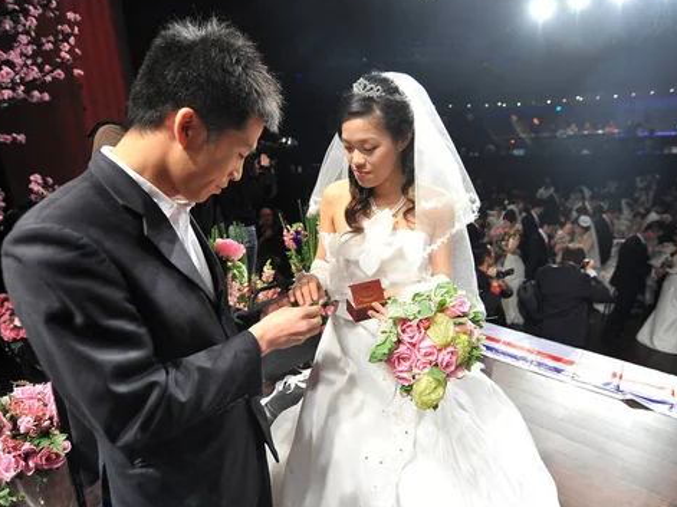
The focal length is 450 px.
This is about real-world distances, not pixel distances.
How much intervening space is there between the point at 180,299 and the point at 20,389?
0.83 m

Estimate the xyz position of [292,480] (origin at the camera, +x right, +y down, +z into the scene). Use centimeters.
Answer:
(-18, 88, 178)

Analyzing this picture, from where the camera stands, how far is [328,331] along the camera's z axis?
1.89m

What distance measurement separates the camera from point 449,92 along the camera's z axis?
1057cm

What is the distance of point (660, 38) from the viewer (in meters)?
9.51

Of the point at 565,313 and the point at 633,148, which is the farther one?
the point at 633,148

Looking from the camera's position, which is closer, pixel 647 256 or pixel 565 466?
pixel 565 466

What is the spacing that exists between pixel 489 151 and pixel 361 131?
9.41m

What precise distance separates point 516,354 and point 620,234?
4.19 metres

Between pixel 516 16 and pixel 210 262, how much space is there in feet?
25.8

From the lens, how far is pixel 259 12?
498 centimetres

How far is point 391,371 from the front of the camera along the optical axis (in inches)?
57.3

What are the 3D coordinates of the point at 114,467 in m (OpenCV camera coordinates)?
(-0.54, 0.52, 1.13)

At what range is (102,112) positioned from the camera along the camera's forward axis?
12.9ft

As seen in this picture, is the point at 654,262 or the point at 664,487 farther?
the point at 654,262

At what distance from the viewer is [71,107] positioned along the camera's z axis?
366 cm

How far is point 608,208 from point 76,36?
728 cm

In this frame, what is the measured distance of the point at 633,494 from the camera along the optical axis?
2.08 m

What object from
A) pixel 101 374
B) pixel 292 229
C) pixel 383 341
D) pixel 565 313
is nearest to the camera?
pixel 101 374

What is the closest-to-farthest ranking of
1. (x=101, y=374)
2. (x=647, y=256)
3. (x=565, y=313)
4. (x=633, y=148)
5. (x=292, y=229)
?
(x=101, y=374) < (x=292, y=229) < (x=565, y=313) < (x=647, y=256) < (x=633, y=148)

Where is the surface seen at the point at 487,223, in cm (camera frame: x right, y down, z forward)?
(217, -44, 635)

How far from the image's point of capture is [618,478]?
2.18 m

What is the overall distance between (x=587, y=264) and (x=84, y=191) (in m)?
4.13
